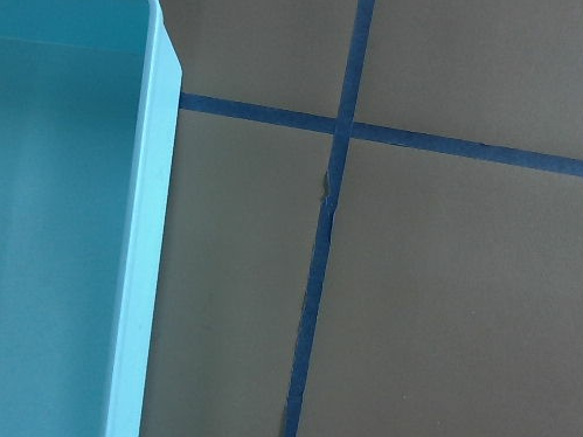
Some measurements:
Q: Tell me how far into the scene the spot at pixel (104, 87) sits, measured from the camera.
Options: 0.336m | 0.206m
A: 0.336m
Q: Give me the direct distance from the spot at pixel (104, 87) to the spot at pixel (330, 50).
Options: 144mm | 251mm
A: 144mm
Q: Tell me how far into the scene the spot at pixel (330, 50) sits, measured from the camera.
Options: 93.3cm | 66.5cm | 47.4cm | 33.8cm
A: 33.8cm
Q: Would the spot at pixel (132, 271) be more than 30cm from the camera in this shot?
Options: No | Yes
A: No
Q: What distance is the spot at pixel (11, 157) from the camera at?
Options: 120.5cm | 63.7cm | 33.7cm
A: 33.7cm
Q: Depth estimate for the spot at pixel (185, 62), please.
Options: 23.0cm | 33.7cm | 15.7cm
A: 33.7cm
